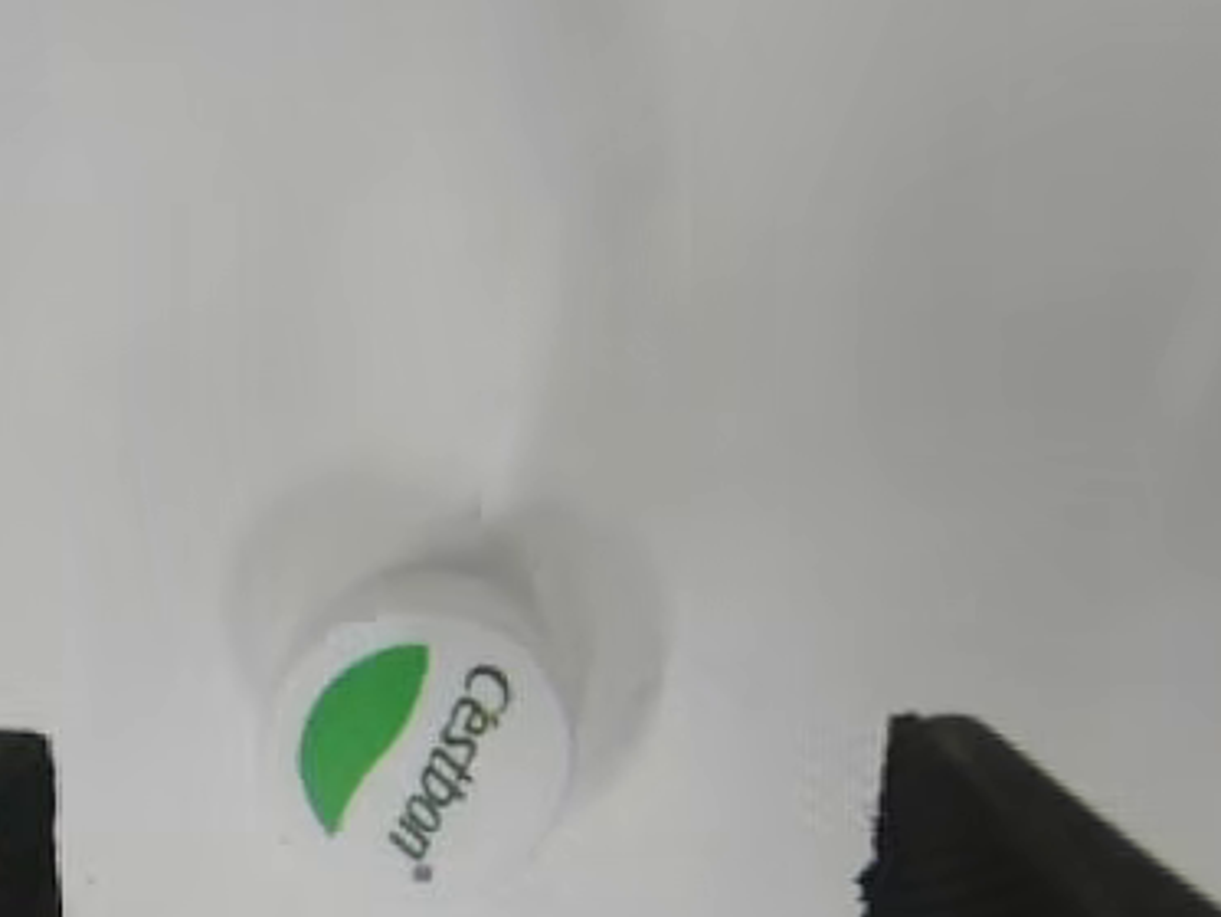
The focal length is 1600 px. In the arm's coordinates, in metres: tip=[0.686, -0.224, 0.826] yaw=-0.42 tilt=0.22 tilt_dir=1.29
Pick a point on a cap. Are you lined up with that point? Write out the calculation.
Cap: at (420, 741)
Where the gripper would land: (477, 714)
Offset right in the image ≈ -0.005 m
Offset up in the image ≈ -0.003 m
Image right, in the arm's axes = (cos(yaw), sin(yaw)) = (cos(-0.42), sin(-0.42)) = (0.913, -0.408)
Image up, in the arm's axes = (-sin(yaw), cos(yaw)) = (0.408, 0.913)
Move = offset right × image right + offset up × image up = -0.005 × (0.913, -0.408) + (-0.003) × (0.408, 0.913) = (-0.006, -0.001) m
Goal = tip + move = (0.686, -0.224) + (-0.006, -0.001) = (0.680, -0.225) m
Length of the move = √((-0.006)² + (-0.001)²) = 0.006 m
Lined up (within 0.02 m)? 0.006 < 0.02, so yes
